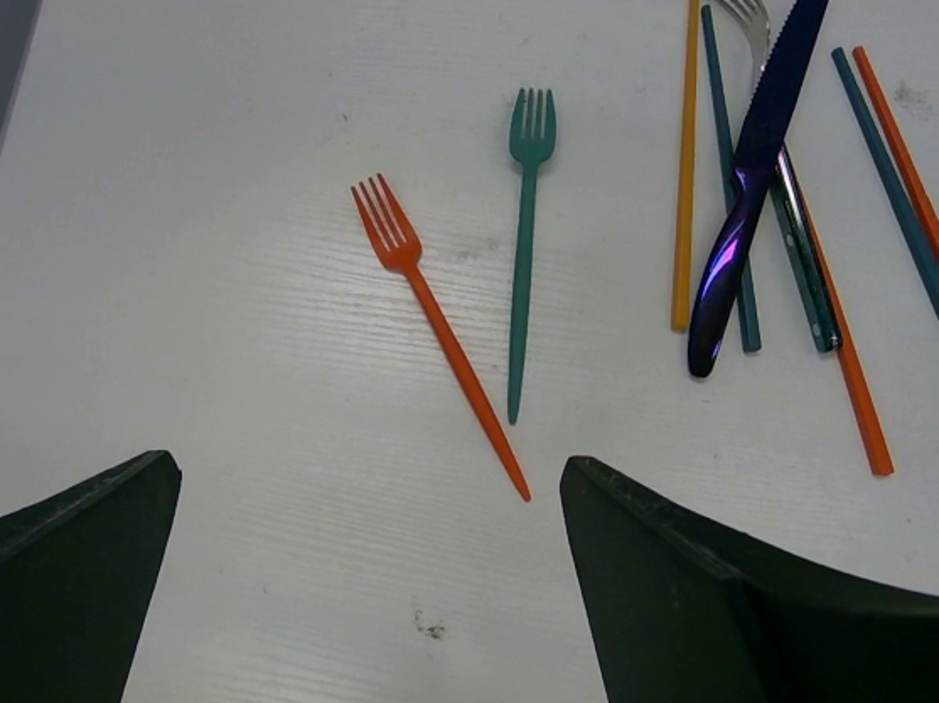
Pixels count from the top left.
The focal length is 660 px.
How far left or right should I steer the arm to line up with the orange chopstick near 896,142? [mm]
252mm to the right
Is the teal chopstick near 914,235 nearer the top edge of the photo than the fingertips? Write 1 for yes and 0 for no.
1
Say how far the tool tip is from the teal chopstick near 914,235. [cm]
31.7cm
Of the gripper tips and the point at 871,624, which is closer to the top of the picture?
the gripper tips
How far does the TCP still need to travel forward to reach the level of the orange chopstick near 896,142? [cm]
21.9cm
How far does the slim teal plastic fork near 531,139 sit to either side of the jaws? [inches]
2.9in to the right
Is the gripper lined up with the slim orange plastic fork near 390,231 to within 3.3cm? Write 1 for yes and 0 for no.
0
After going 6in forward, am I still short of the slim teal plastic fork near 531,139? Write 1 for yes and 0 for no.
1
